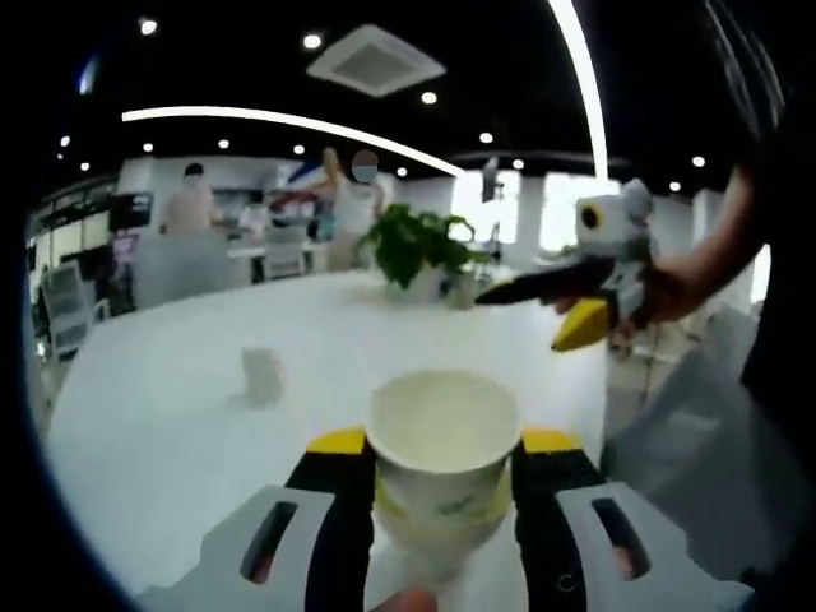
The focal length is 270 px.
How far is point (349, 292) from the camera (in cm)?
91.6
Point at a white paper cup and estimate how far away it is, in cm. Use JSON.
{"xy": [431, 474], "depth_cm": 7.3}
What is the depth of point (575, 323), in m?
0.190
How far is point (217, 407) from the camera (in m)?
0.260
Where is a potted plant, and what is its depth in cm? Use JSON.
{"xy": [417, 255], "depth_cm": 75.1}
